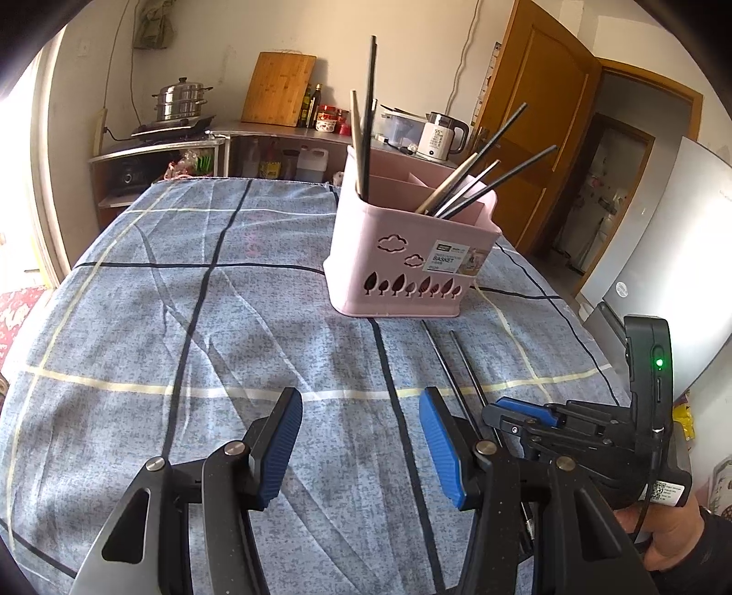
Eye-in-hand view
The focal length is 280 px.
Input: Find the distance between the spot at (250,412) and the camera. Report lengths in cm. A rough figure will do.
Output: Approximately 17 centimetres.
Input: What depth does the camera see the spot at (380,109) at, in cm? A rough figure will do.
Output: Estimated at 123 centimetres.
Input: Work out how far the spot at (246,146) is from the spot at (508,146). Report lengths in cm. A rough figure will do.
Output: Best guess: 138 centimetres.
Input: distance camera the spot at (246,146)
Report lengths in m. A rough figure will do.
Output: About 1.14 metres.
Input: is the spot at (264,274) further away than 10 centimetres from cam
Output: Yep.
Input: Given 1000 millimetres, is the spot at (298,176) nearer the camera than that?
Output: Nope.
